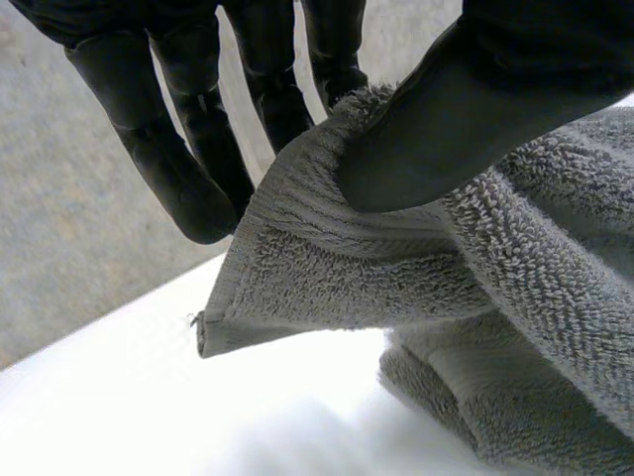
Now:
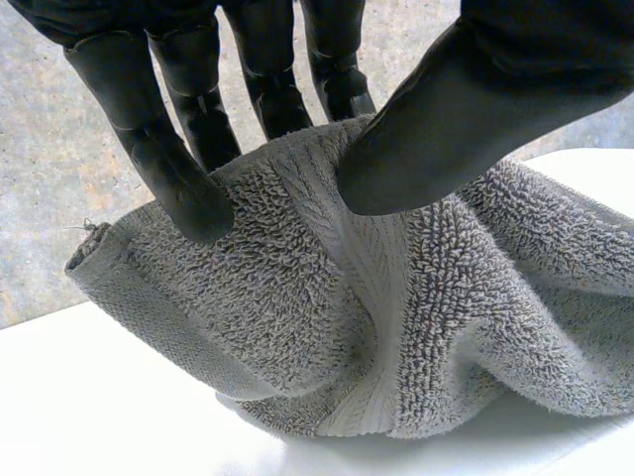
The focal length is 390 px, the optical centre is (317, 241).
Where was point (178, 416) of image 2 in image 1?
[200, 409]
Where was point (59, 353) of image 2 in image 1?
[66, 381]
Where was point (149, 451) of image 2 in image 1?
[181, 442]
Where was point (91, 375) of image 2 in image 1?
[105, 393]
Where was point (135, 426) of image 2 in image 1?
[161, 426]
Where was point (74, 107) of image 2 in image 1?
[29, 143]
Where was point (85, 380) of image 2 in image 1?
[100, 398]
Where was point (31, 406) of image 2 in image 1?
[54, 432]
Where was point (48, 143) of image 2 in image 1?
[8, 182]
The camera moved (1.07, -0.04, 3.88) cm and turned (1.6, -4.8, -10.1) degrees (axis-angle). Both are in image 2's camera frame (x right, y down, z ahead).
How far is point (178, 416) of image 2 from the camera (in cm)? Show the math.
Match in image 1: (200, 409)
Lens distortion: small
With the camera's turn undone = (200, 409) rotated by (-1.6, 4.8, 10.1) degrees = (206, 398)
Parallax in x = 206 - 178 = 28 px
Pixels from centre = 206 - 317 = -111 px
Depth = (focal length * move right - pixels from centre * move ahead) / parallax = (390 * 1.07 - (-111) * 3.88) / 28 = (417.3 - (-430.68)) / 28 = 847.98 / 28 = 30.3 cm
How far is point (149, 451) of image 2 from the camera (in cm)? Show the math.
Match in image 1: (181, 442)
Lens distortion: small
With the camera's turn undone = (181, 442) rotated by (-1.6, 4.8, 10.1) degrees = (182, 426)
Parallax in x = 182 - 149 = 33 px
Pixels from centre = 182 - 317 = -135 px
Depth = (focal length * move right - pixels from centre * move ahead) / parallax = (390 * 1.07 - (-135) * 3.88) / 33 = (417.3 - (-523.8)) / 33 = 941.1 / 33 = 28.5 cm
